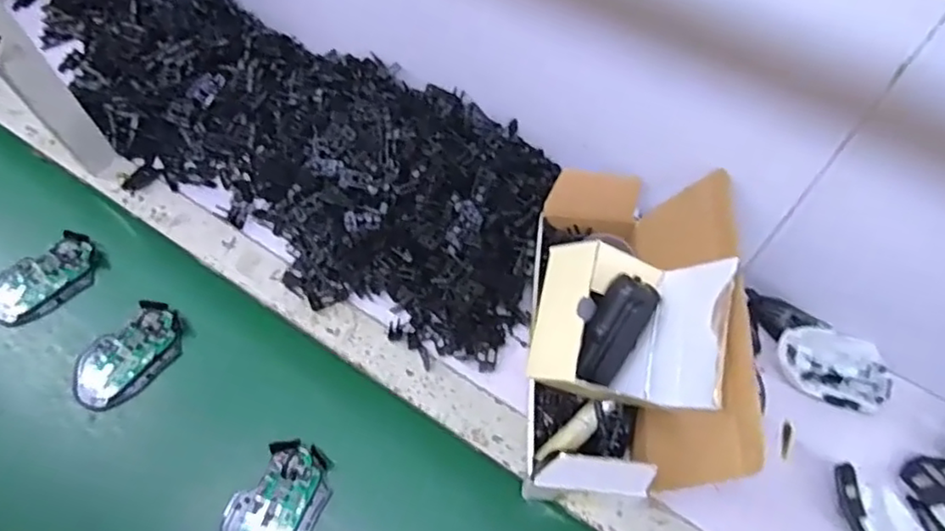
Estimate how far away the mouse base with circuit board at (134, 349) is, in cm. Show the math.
Endpoints: (76, 400), (178, 312)
Actual size ~ 13.4 cm
Apparent size = sqrt((178 - 76)**2 + (400 - 312)**2) = 135 px
Focal length ~ 630 px
Distance from the camera = focal length * actual size / apparent size = 630 * 13.4 / 135 = 62.5 cm
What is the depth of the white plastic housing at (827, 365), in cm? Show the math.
Endpoints: (777, 347), (892, 386)
Actual size ~ 11.8 cm
Apparent size = sqrt((892 - 777)**2 + (386 - 347)**2) = 121 px
Distance from the camera = focal length * actual size / apparent size = 630 * 11.8 / 121 = 61.4 cm
